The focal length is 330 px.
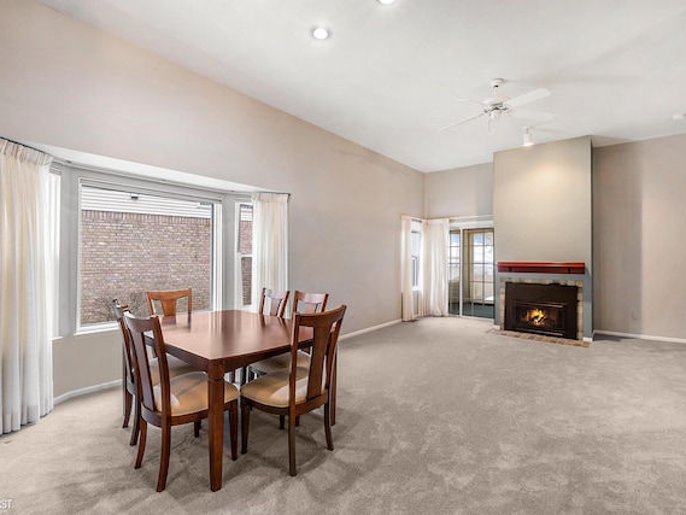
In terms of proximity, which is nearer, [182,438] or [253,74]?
[182,438]

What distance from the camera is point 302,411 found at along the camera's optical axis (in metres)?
2.08

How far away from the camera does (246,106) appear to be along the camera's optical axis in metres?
3.96

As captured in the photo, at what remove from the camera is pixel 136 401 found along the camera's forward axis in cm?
213

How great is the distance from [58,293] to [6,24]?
211 centimetres

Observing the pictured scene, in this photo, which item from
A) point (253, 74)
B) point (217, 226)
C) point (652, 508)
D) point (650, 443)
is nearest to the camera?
point (652, 508)

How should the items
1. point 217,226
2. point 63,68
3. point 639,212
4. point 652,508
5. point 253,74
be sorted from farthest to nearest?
1. point 639,212
2. point 217,226
3. point 253,74
4. point 63,68
5. point 652,508

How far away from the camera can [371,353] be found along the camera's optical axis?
450 cm

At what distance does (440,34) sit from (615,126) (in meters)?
3.59

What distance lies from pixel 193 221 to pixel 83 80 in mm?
1717

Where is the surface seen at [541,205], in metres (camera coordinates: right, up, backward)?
(3.33, 0.86, -5.43)

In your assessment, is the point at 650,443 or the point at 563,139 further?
the point at 563,139

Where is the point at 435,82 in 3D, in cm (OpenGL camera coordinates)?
(100, 187, -352)

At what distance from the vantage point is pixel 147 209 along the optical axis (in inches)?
149

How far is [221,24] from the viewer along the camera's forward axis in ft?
8.87

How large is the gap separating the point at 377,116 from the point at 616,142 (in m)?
4.17

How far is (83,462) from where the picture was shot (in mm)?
2148

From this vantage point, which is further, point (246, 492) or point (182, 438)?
point (182, 438)

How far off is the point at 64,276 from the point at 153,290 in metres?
0.82

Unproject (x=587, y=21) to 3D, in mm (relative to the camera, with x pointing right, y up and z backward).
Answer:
(1918, 1849, -2533)

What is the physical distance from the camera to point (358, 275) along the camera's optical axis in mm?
5596

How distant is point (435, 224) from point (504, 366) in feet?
12.5

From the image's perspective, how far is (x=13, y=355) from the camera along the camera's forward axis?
98.9 inches
